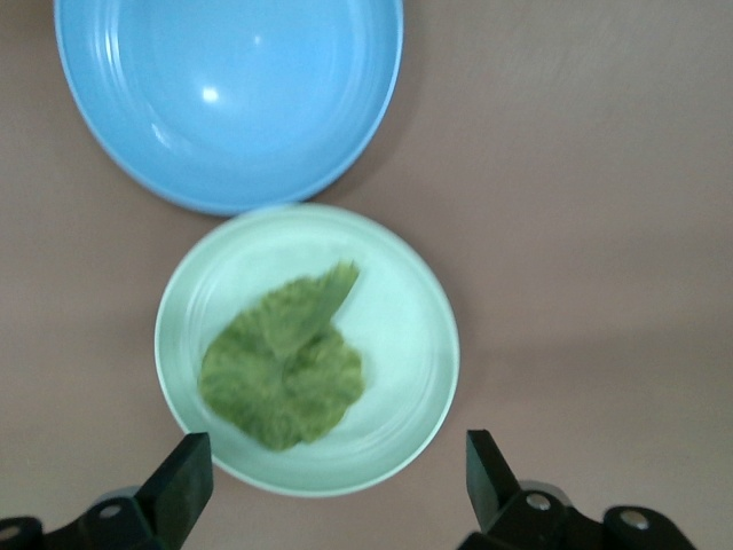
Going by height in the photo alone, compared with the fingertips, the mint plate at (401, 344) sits higher.
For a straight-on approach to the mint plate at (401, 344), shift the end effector 33 mm to the right and 0 mm up.
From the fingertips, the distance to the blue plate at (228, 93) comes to 219 mm.
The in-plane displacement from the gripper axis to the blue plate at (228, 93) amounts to 75 mm to the left and 160 mm up.
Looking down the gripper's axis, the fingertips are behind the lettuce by 129 mm.
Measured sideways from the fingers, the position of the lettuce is 43 mm to the left.
